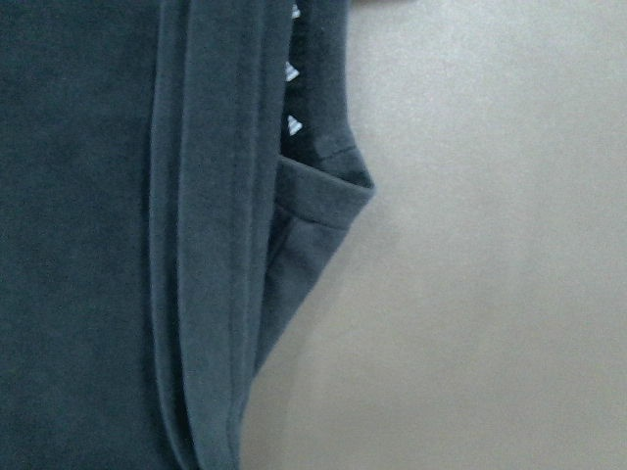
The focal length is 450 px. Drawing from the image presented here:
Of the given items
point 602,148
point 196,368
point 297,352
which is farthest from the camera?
point 602,148

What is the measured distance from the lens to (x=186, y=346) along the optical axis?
0.442 feet

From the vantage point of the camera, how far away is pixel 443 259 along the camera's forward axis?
6.64 inches

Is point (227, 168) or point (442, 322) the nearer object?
point (227, 168)

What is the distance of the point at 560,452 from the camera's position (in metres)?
0.17

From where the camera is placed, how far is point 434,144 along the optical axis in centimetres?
16.9

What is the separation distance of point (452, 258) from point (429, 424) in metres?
0.06

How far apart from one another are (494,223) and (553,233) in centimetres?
2.5

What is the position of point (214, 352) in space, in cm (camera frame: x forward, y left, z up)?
(13.5, 3.0, -3.5)

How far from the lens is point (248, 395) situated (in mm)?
144

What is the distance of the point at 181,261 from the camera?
13.4 centimetres

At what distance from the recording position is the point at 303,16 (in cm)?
15.6

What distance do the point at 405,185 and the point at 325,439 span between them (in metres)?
0.10

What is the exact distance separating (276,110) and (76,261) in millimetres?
79

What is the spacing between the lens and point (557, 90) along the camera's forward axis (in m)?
0.18

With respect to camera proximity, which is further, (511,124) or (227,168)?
(511,124)

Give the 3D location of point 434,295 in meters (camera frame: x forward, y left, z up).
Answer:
(0.168, -0.044, -0.023)

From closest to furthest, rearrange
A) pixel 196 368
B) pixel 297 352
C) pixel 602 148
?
1. pixel 196 368
2. pixel 297 352
3. pixel 602 148

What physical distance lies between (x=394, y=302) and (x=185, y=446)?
84 mm

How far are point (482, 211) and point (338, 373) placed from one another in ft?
0.27

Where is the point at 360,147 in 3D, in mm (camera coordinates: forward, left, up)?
(164, -16, 31)

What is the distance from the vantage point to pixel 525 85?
176mm
